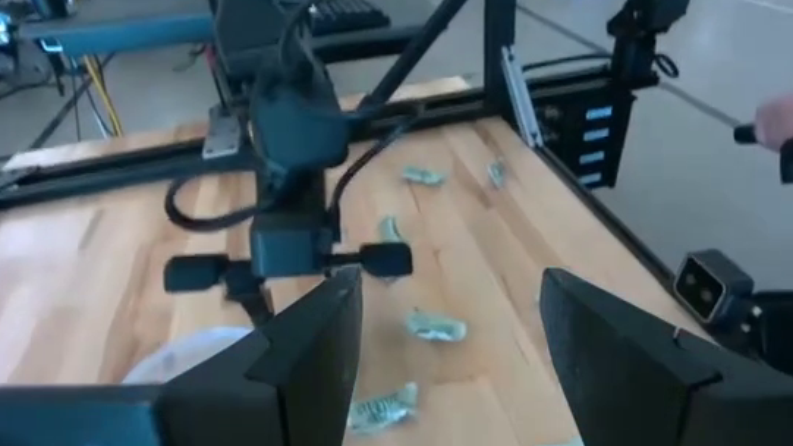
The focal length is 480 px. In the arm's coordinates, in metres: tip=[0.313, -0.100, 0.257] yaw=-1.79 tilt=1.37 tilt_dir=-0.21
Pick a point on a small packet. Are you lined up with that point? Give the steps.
Small packet: pixel (437, 327)
Going straight down, the gripper lands: below the picture
Offset right in the picture ~ 0.002 m
Offset up in the picture ~ 0.209 m
Picture right, in the arm's axes = (cos(yaw), sin(yaw)) = (cos(-1.79), sin(-1.79)) = (-0.217, -0.976)
Picture up, in the arm's axes = (-sin(yaw), cos(yaw)) = (0.976, -0.217)
Move = offset right * picture right + offset up * picture up = 0.002 * (-0.217, -0.976) + 0.209 * (0.976, -0.217) = (0.204, -0.047) m
Target = tip + move = (0.313, -0.100) + (0.204, -0.047) = (0.517, -0.147) m
Length of the move = sqrt(0.204**2 + (-0.047)**2) = 0.209 m
Lined up (within 0.02 m)? 0.209 >= 0.02, so no
